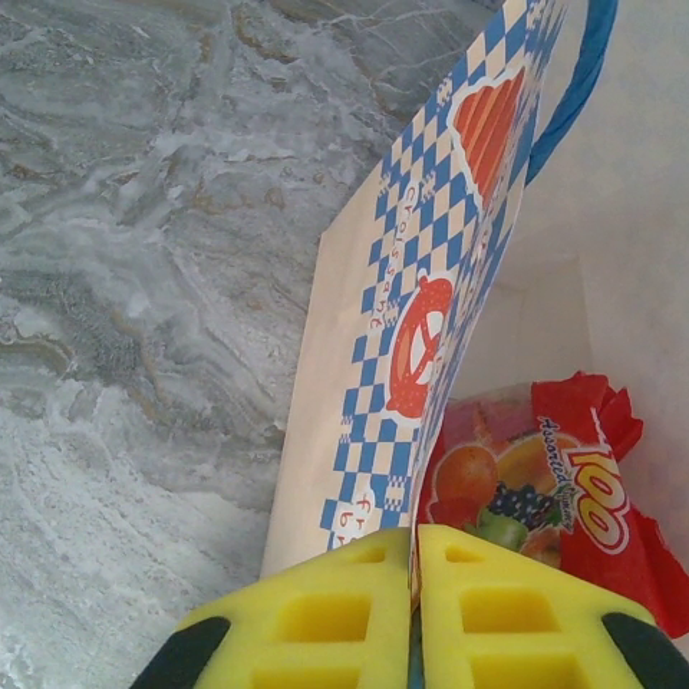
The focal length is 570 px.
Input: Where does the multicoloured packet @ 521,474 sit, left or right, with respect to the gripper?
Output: I'm going with right.
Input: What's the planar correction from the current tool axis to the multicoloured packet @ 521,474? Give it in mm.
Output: Go 55 mm right and 104 mm down.
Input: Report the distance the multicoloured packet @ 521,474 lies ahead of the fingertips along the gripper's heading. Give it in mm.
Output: Roughly 153 mm ahead of the tips.
